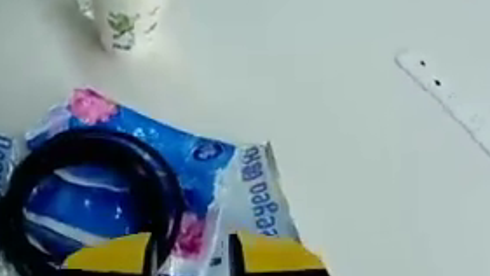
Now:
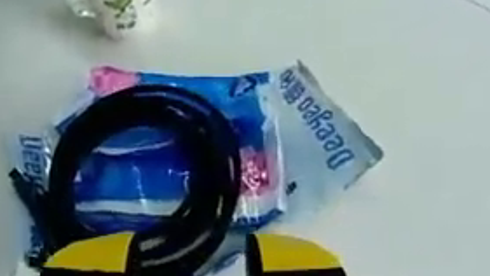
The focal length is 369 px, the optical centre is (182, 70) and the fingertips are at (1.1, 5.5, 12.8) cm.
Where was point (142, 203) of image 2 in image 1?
[85, 233]
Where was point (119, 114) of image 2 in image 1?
[86, 149]
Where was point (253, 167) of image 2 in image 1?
[189, 234]
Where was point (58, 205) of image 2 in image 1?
[10, 217]
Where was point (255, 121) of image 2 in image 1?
[204, 198]
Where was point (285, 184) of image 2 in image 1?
[211, 257]
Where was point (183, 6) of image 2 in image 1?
[184, 39]
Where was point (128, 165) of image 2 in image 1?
[82, 196]
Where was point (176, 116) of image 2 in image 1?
[136, 169]
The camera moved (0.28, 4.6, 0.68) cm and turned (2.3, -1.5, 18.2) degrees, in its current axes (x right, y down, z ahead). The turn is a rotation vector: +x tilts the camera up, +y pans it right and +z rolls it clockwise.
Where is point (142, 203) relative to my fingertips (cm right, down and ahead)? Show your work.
Same point in image 1: (85, 233)
Lens distortion: too large to triangulate
Depth by eye ≈ 18.7 cm
Right of the camera ≈ -2.2 cm
Down from the camera ≈ 7.1 cm
From the fingertips = (right, down, depth) − fingertips = (-2.2, 7.1, 18.7) − (1.1, 5.5, 12.8) = (-3.3, 1.6, 5.9) cm
Would the fingertips close on that exact spot? no
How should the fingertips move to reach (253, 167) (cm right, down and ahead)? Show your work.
Same point in image 1: (189, 234)
Lens distortion: too large to triangulate
Depth by eye ≈ 18.9 cm
Right of the camera ≈ 3.7 cm
Down from the camera ≈ 5.2 cm
From the fingertips = (right, down, depth) − fingertips = (3.7, 5.2, 18.9) − (1.1, 5.5, 12.8) = (2.6, -0.3, 6.1) cm
Would the fingertips close on that exact spot? no
